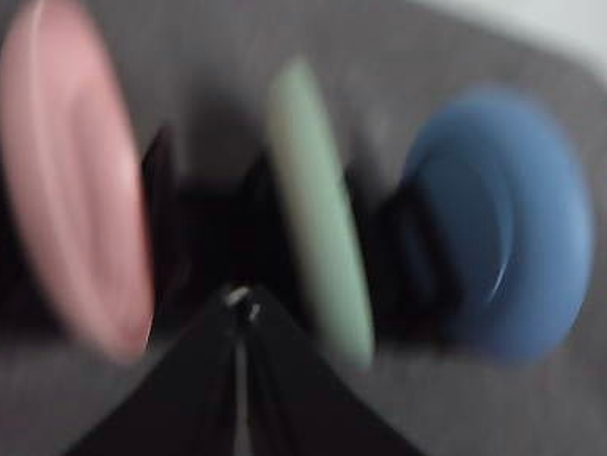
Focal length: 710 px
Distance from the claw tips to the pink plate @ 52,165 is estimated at 178 mm.
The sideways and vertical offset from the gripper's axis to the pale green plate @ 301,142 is 31 mm right and 66 mm down.
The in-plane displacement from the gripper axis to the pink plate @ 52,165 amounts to 76 mm left and 38 mm down.
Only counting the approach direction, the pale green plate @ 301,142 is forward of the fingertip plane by 256 mm.
